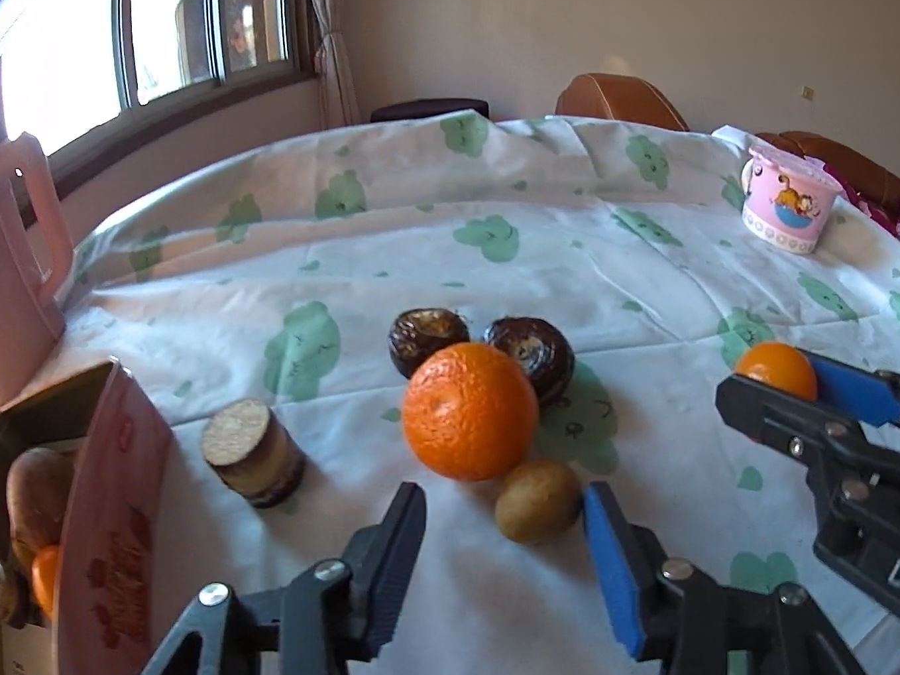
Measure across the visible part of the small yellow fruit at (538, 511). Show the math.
Physical size ≈ 2.6 cm
Endpoints: (538, 460), (538, 543)
Apparent size = 543 − 460 = 83 px
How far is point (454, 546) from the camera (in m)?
0.126
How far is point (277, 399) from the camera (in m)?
0.164
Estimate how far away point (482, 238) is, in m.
0.262
